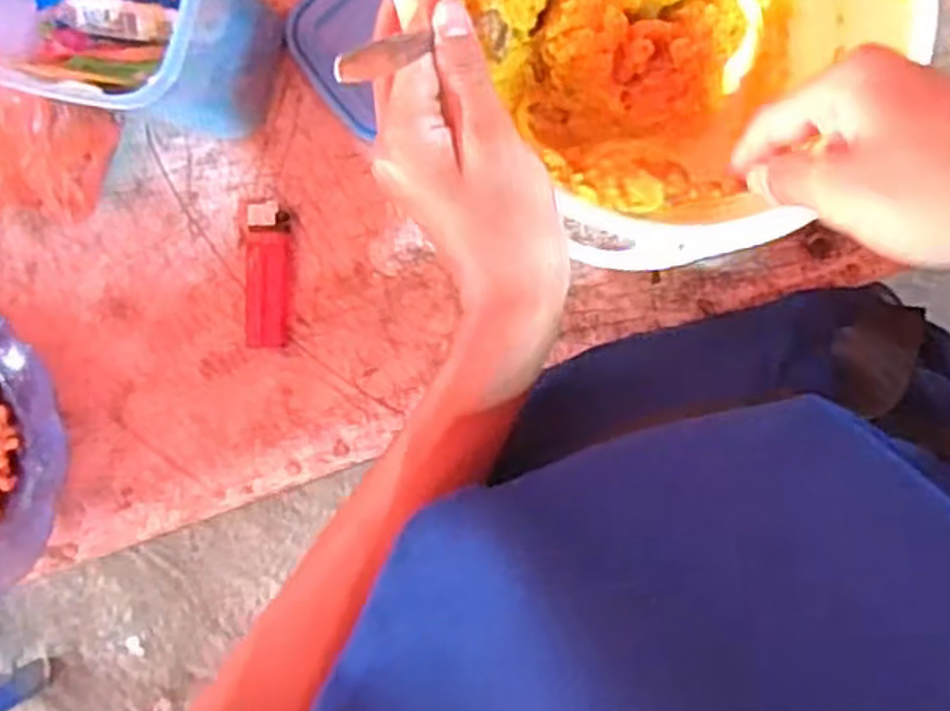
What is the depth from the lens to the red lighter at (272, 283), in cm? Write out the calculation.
Edges: (268, 199), (268, 348)
Actual span parallel to the image plane: about 8.4 cm
Span in pixels = 348 - 199 = 149 px
Focal length: about 950 px
Depth = focal length * actual span / span in pixels = 950 * 8.4 / 149 = 53.6 cm
